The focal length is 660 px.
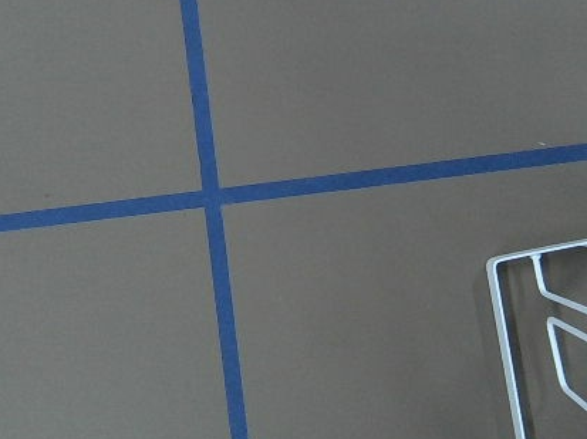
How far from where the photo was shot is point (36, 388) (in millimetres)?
390

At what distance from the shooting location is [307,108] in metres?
0.390

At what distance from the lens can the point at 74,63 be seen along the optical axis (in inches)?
15.40

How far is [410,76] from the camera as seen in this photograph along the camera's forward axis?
1.277ft

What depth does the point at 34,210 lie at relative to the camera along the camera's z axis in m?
0.391

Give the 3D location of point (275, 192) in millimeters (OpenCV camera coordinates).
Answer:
(-11, -16, 390)

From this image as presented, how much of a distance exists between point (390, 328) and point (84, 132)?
8.45 inches

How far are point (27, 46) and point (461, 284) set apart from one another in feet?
0.963

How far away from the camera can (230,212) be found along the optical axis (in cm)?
39.0

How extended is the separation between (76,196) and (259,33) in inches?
5.73

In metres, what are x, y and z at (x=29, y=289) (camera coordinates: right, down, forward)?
(-0.156, 0.041, 0.391)

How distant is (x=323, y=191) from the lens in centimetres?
39.0

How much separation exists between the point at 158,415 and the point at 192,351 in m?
0.043

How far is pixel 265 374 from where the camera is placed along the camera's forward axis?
389 millimetres

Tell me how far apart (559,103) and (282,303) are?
20.2cm

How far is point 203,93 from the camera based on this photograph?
39.0 centimetres

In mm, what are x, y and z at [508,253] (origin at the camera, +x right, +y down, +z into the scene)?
(126, 20, 389)

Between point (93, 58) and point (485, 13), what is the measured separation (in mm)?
234
